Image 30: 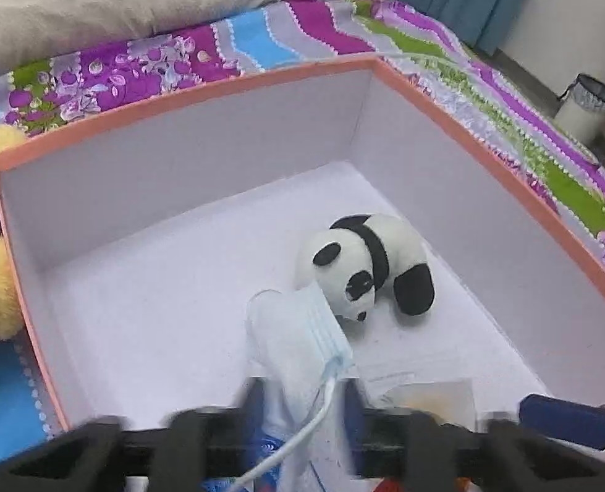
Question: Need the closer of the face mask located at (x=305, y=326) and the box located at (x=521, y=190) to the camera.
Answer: The face mask

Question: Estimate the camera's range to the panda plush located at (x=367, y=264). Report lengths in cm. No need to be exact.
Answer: ~31 cm

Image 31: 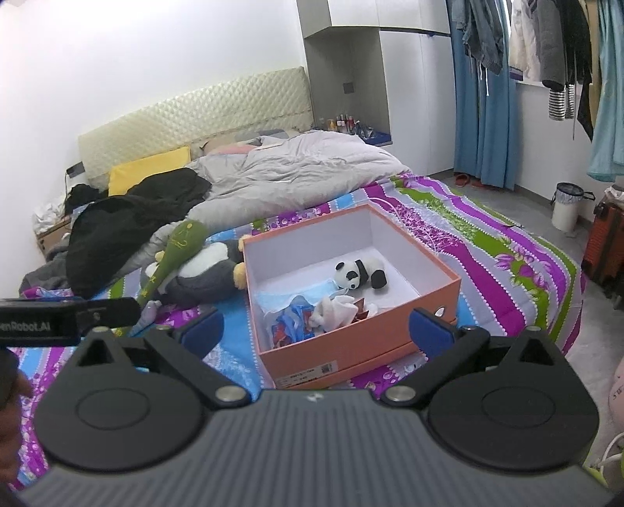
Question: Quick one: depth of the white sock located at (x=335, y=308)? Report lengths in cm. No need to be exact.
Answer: ~45 cm

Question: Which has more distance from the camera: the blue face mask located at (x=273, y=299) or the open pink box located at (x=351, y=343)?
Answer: The blue face mask

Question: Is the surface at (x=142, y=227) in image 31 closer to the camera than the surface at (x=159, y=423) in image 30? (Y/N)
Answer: N

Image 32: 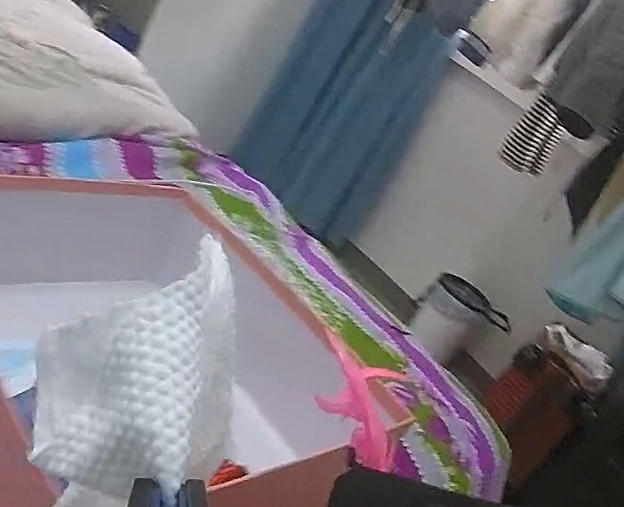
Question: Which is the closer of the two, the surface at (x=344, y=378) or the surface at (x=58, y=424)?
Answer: The surface at (x=58, y=424)

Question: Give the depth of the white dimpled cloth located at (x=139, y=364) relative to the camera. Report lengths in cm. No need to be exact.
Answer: ~15 cm

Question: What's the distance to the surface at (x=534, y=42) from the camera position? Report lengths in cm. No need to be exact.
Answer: ~162 cm

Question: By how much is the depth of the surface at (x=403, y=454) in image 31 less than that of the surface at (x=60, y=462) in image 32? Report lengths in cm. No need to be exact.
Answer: 11 cm

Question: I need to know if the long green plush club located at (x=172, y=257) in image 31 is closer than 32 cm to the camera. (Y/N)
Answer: N

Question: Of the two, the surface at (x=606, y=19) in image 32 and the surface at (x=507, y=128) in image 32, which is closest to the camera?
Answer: The surface at (x=606, y=19) in image 32

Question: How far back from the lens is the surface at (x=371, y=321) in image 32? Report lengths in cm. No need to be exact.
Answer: ~92 cm

